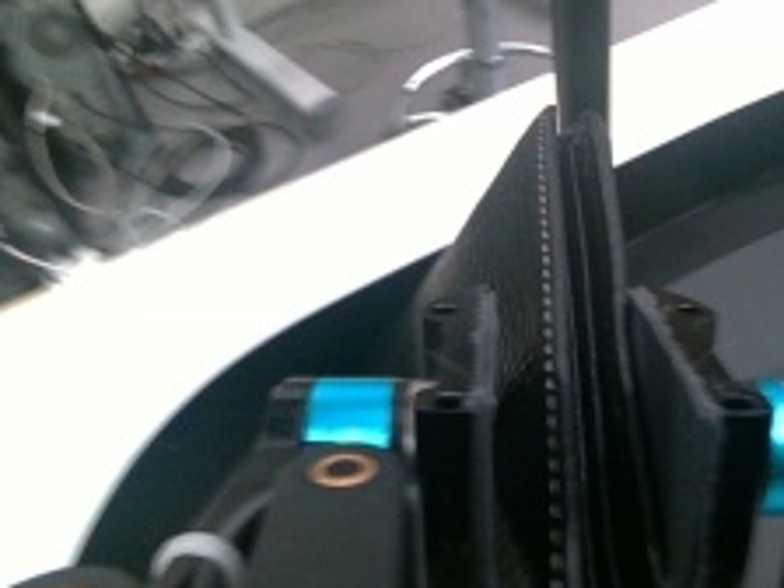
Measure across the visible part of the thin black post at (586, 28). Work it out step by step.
Physical span ≈ 1.0 cm
Edge pixels: (554, 28), (610, 28)
Span in the image = 610 - 554 = 56 px
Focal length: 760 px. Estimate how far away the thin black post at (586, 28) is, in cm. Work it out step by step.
Distance = focal length × physical span / span in the image = 760 × 1.0 / 56 = 13.6 cm
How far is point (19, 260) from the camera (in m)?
1.23
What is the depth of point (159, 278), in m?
0.26
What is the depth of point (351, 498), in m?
0.07
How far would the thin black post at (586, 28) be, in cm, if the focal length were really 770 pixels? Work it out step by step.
Distance = focal length × physical span / span in the image = 770 × 1.0 / 56 = 13.8 cm
